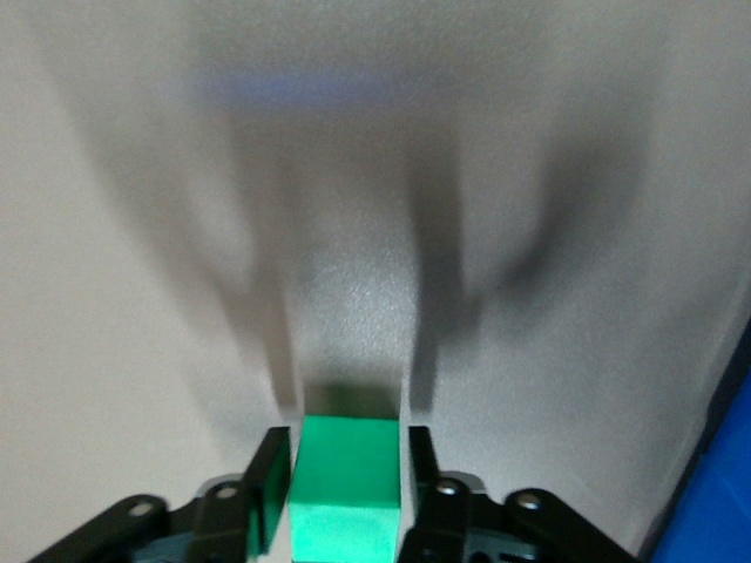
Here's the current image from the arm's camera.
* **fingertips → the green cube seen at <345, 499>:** 2.7 cm
